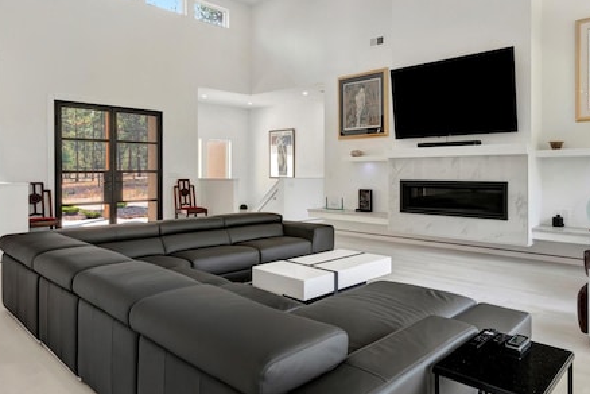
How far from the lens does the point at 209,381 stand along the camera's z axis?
5.06 feet

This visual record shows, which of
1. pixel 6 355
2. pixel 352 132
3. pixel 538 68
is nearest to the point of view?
pixel 6 355

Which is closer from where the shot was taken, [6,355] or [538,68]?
[6,355]

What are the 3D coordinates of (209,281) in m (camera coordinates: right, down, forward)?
(-0.57, 0.57, 3.08)

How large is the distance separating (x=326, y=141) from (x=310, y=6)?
2.73 m

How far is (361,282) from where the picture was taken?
385cm

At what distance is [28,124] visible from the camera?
725 cm

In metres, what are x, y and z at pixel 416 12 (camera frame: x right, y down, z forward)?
(1.83, -2.76, 6.14)

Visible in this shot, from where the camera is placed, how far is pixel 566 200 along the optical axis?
506cm

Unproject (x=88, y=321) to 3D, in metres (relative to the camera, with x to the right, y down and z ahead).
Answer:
(-1.05, 0.64, 2.41)

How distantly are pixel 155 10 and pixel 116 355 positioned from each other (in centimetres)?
787

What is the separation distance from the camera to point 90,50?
7775mm

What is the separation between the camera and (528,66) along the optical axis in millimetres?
4965

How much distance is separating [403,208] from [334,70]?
3.20 meters

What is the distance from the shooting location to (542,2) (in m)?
5.14

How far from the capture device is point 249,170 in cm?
1247

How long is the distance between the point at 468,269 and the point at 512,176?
1.29 m

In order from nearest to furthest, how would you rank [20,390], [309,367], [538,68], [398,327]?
[309,367] < [398,327] < [20,390] < [538,68]

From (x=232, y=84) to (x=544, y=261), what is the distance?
7203 millimetres

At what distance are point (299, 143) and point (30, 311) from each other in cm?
829

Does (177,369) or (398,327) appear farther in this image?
(398,327)

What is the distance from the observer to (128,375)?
205 centimetres

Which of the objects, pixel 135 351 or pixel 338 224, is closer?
pixel 135 351
